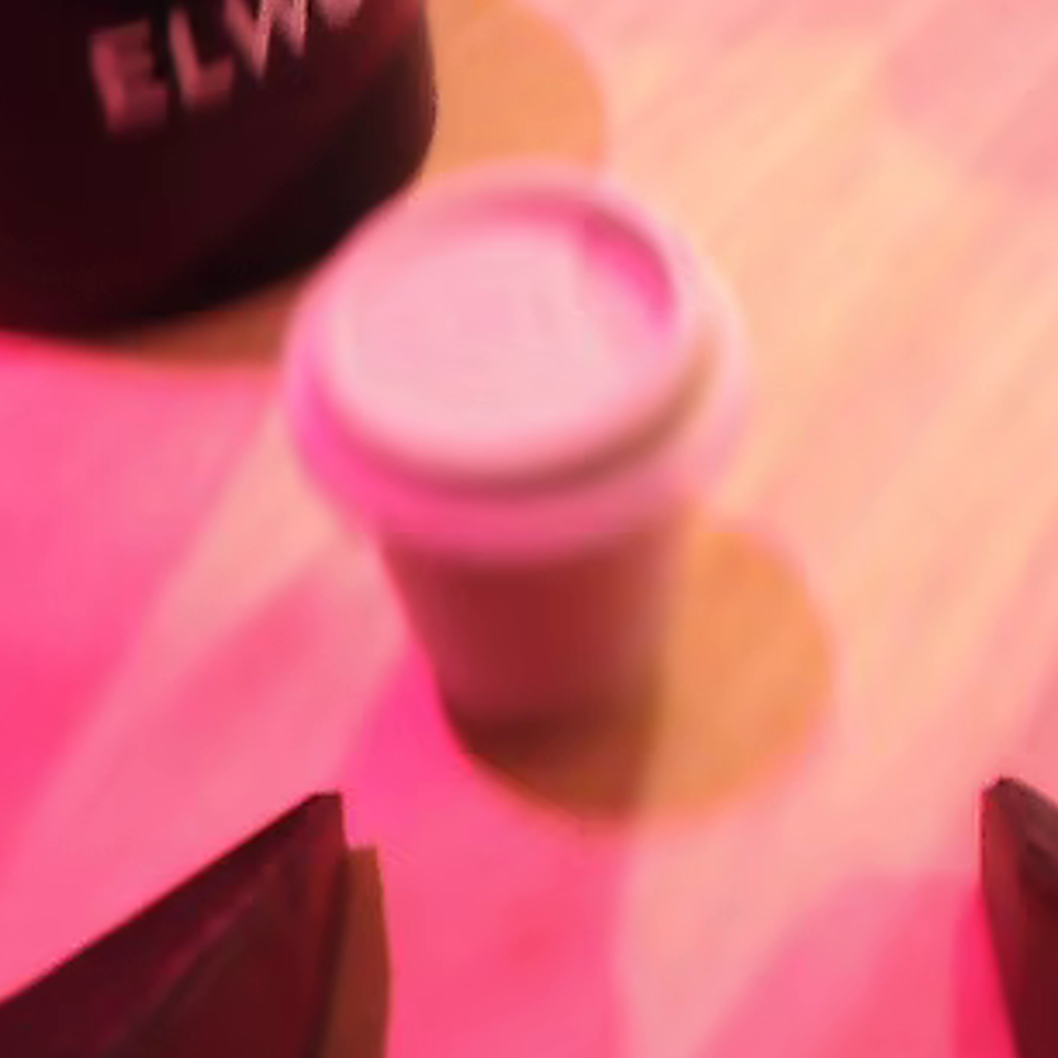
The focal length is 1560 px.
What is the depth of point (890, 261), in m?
0.184
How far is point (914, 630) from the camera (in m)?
0.150
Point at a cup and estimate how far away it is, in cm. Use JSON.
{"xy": [520, 354], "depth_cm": 11.6}
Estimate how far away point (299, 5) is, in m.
0.164
